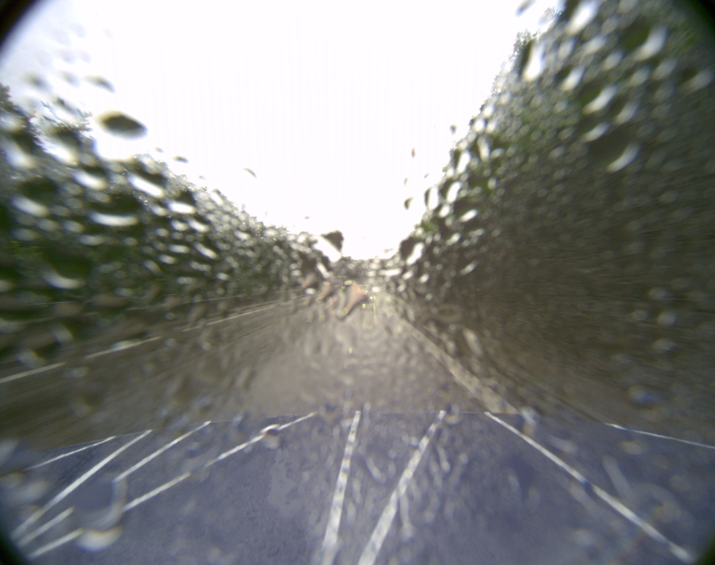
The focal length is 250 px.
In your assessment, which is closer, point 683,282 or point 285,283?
point 683,282

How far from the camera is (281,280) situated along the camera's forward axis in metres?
44.8

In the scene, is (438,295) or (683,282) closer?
(683,282)

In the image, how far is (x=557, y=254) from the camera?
4.56m

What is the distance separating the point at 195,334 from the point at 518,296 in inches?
390

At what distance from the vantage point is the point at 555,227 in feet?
15.6

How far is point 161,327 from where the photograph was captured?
383 inches

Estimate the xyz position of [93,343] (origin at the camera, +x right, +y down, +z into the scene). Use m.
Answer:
(-7.62, 1.68, 7.20)

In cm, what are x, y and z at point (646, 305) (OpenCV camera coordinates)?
(341, 24, 298)

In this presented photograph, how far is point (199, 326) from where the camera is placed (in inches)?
422

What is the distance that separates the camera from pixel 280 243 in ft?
196

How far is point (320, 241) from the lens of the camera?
79.8m

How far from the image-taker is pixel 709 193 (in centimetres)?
269

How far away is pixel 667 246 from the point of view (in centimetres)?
285

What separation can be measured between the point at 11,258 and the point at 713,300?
67.5 feet

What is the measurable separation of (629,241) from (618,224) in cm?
45

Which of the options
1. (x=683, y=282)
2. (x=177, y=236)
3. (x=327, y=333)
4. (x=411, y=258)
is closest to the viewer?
(x=683, y=282)

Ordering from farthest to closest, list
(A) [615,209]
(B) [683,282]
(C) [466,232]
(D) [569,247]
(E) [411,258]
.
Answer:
(E) [411,258], (C) [466,232], (D) [569,247], (A) [615,209], (B) [683,282]

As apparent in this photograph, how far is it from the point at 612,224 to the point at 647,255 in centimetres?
81

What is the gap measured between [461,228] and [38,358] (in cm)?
1300

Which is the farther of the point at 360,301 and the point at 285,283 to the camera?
the point at 285,283

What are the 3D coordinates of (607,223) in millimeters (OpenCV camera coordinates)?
(3661, -915, 3699)

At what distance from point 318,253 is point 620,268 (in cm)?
7397
